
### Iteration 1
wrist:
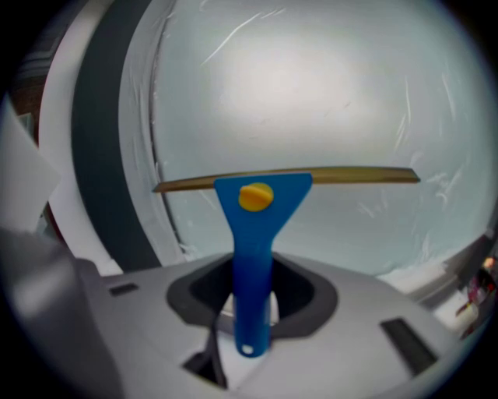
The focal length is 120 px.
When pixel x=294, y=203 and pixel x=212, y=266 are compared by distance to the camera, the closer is pixel x=212, y=266.
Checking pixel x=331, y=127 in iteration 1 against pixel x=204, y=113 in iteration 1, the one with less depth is pixel x=331, y=127 in iteration 1.

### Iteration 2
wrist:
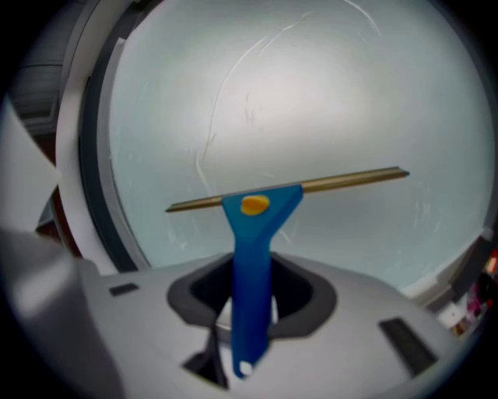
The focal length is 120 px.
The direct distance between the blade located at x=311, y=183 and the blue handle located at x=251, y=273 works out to 0.108 metres.
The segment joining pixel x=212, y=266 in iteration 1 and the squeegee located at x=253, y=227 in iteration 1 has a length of 0.045 metres.

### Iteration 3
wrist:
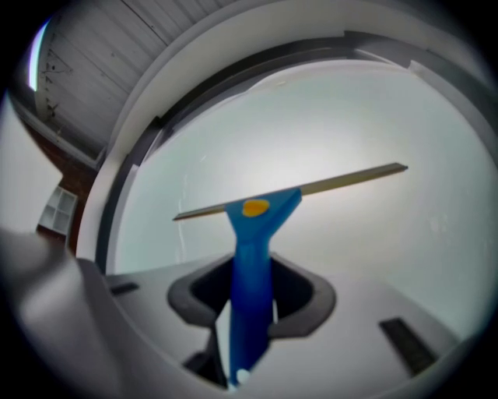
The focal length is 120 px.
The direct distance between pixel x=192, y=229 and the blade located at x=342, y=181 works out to 0.224 metres.
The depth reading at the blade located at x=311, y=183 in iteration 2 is 0.122 metres.
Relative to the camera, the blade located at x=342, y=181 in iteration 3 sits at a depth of 0.112 metres.
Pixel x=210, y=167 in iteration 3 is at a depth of 0.217 metres.
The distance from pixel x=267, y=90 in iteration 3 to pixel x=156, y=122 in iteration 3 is 1.136 metres.
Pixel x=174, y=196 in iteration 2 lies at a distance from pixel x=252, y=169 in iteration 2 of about 0.154 metres.
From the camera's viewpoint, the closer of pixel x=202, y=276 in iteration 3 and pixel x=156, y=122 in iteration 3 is pixel x=202, y=276 in iteration 3.
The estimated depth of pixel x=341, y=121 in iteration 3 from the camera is 0.135 metres.
